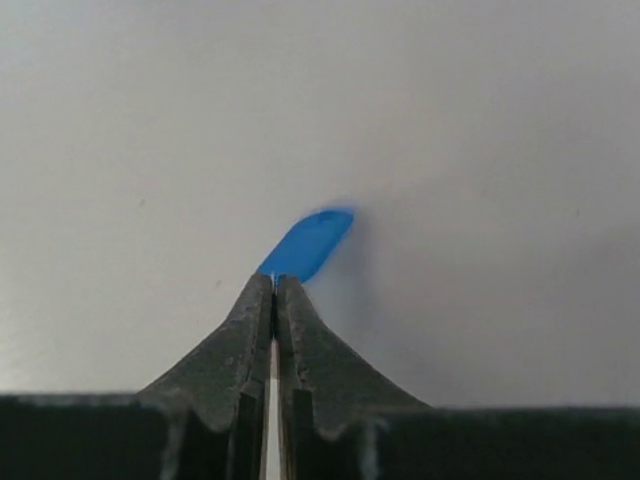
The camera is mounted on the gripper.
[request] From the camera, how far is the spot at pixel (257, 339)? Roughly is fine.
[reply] 100 mm
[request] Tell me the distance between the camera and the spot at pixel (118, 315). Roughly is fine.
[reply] 180 mm
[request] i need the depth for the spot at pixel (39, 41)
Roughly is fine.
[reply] 203 mm
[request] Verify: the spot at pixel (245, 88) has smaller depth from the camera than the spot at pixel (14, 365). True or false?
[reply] False
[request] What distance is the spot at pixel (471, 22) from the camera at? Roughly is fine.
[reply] 222 mm
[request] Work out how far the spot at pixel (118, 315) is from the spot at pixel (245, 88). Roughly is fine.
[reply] 90 mm
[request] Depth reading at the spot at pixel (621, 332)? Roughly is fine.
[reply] 196 mm
